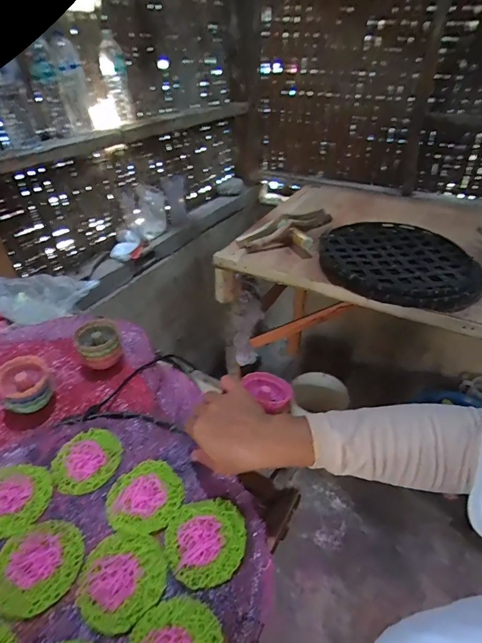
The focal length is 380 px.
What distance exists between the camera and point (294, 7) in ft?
4.254

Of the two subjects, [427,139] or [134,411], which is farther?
[427,139]

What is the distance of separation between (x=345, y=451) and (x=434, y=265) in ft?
2.379

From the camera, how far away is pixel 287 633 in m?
1.154

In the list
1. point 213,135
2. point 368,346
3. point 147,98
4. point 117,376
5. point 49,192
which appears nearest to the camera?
point 117,376

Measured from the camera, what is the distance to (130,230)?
1240 millimetres

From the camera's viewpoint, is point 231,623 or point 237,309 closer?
point 231,623

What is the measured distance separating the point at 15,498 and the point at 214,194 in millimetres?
1411

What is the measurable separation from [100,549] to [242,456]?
16.8cm

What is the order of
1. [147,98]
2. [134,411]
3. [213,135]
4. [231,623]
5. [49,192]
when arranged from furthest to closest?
[213,135], [147,98], [49,192], [134,411], [231,623]

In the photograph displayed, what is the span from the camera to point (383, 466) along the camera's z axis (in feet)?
1.159

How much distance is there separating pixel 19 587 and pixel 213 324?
128.8 centimetres

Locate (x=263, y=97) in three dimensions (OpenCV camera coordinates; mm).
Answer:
(89, -877, 1488)

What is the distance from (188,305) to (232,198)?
19.35 inches

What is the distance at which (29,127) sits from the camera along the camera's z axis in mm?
887

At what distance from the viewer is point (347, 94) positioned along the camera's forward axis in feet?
4.306

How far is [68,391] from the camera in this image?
52.6 cm

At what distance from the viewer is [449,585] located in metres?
1.245

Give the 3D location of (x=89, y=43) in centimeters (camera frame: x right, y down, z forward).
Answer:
(-39.3, -72.0, 98.4)

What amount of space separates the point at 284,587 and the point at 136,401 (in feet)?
3.489

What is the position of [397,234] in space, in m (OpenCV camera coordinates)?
(0.422, -0.235, 1.025)

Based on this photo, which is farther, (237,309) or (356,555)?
(356,555)

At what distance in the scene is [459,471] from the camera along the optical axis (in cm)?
33.1
